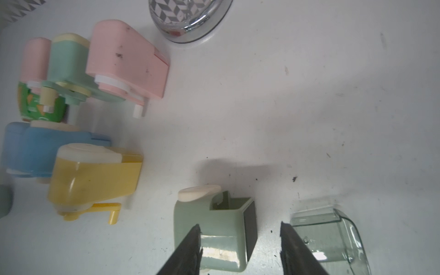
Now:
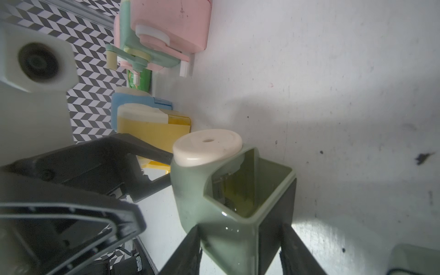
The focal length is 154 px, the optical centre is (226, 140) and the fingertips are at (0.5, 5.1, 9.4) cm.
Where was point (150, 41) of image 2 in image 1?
[112, 90]
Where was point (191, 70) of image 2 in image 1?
[144, 111]
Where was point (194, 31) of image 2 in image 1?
[154, 85]
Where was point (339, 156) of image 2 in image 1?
[265, 180]
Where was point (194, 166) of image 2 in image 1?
[195, 199]
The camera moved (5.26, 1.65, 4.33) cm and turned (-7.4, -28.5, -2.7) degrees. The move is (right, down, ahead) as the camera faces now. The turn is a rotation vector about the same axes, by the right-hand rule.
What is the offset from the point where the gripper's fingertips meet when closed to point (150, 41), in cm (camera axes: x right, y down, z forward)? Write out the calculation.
Same point in image 1: (112, 90)
Lens distortion: small
With the camera's turn undone = (112, 90) rotated by (7.4, 28.5, 2.7) degrees = (204, 76)
Parallax in x = 204 − 150 = 54 px
Pixels from centre = 204 − 226 = -22 px
Depth = (focal length × move right − pixels from centre × move ahead) ÷ parallax = (154 × 5.26 − (-22) × 4.33) ÷ 54 = (810.04 − (-95.26)) ÷ 54 = 905.3 ÷ 54 = 16.8 cm
Right of the camera ≈ -8.3 cm
Down from the camera ≈ -10.1 cm
Offset = (right, down, depth) − fingertips = (-8.3, -10.1, 16.8) − (0.5, 5.1, 9.4) = (-8.8, -15.2, 7.4) cm
Between the fingers? no
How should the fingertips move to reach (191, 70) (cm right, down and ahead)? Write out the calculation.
Same point in image 1: (144, 111)
Lens distortion: small
With the camera's turn undone = (144, 111) rotated by (7.4, 28.5, 2.7) degrees = (228, 92)
Parallax in x = 228 − 191 = 37 px
Pixels from centre = 228 − 226 = 2 px
Depth = (focal length × move right − pixels from centre × move ahead) ÷ parallax = (154 × 5.26 − 2 × 4.33) ÷ 37 = (810.04 − 8.66) ÷ 37 = 801.38 ÷ 37 = 21.7 cm
Right of the camera ≈ -4.9 cm
Down from the camera ≈ -9.3 cm
Offset = (right, down, depth) − fingertips = (-4.9, -9.3, 21.7) − (0.5, 5.1, 9.4) = (-5.4, -14.4, 12.3) cm
Between the fingers? no
